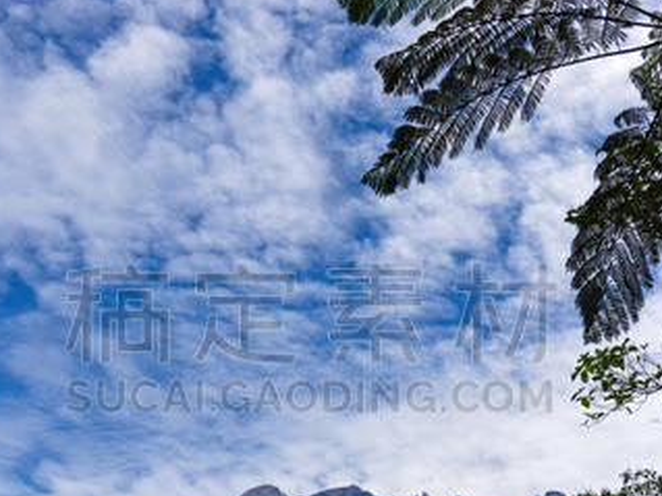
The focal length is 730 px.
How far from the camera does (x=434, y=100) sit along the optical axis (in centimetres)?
678

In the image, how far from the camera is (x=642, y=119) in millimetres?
7409

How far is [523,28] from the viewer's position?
6.41m

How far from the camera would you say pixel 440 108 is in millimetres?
6819

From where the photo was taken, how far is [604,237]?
710cm

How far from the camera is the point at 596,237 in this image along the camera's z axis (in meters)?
7.08

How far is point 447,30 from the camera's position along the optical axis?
6258 millimetres

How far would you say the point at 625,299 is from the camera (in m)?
7.18
